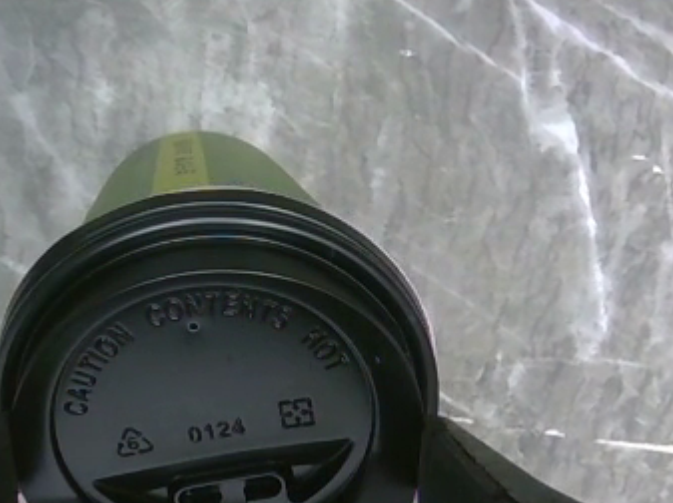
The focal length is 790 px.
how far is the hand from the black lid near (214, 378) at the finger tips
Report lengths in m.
Approximately 0.015m.

